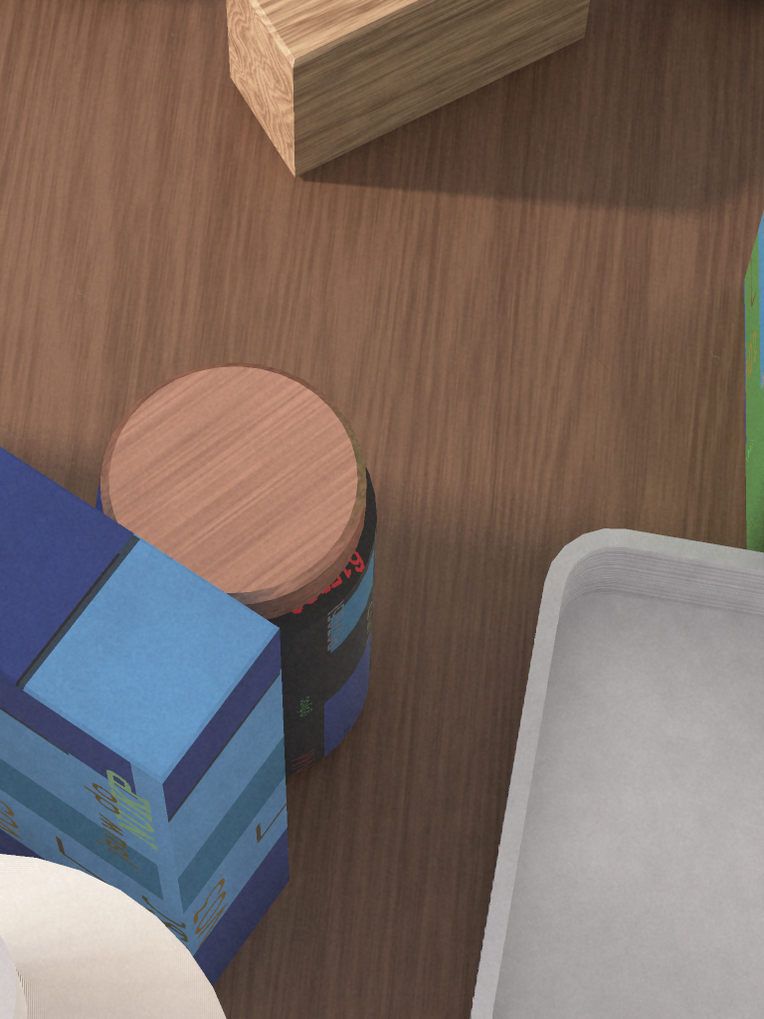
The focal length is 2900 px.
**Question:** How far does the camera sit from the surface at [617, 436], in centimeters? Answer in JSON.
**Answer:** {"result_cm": 77.4}

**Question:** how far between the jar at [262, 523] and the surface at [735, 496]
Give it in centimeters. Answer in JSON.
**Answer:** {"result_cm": 18.4}

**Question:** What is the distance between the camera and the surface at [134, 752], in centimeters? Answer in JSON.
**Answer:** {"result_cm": 55.3}

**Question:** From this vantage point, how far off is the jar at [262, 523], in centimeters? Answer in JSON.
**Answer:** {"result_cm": 62.9}

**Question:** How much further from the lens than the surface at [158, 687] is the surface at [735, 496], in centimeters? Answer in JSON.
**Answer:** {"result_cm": 21.0}

